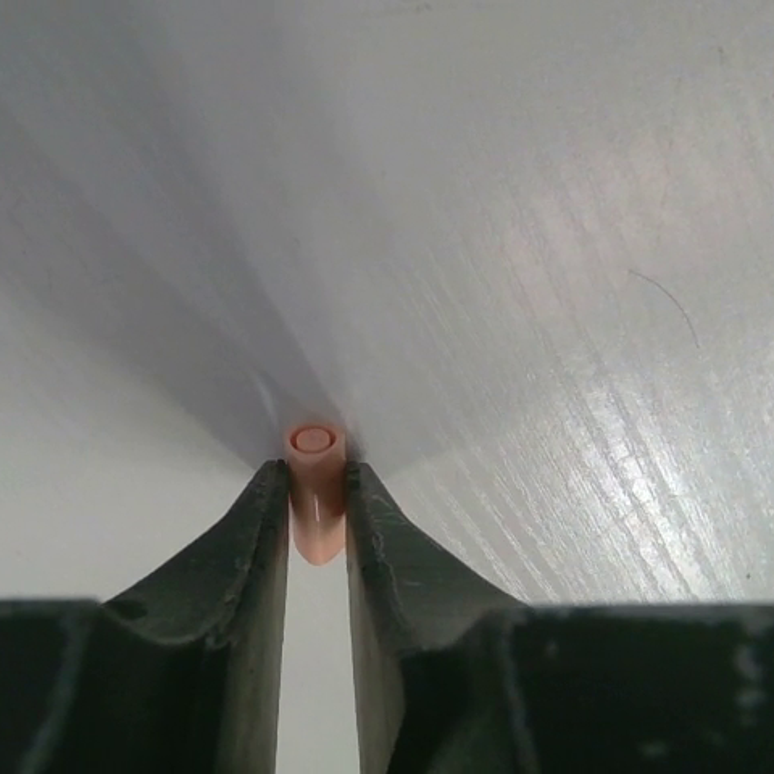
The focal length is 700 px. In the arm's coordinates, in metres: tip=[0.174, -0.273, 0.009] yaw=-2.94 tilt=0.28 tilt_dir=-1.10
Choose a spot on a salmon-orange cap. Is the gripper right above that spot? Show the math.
Salmon-orange cap: pixel (316, 503)
Spot straight below the gripper: (317, 472)
Gap right in the picture ≈ 0.001 m
Gap up in the picture ≈ -0.001 m
Picture right, in the arm's axes = (cos(yaw), sin(yaw)) = (cos(-2.94), sin(-2.94)) = (-0.980, -0.200)
Picture up, in the arm's axes = (-sin(yaw), cos(yaw)) = (0.200, -0.980)
Move = gap right × picture right + gap up × picture up = 0.001 × (-0.980, -0.200) + (-0.001) × (0.200, -0.980) = (-0.001, 0.001) m
Goal = tip + move = (0.174, -0.273) + (-0.001, 0.001) = (0.173, -0.272) m
Distance to move = √((-0.001)² + 0.001²) = 0.001 m
Lined up (within 0.02 m)? 0.001 < 0.02, so yes
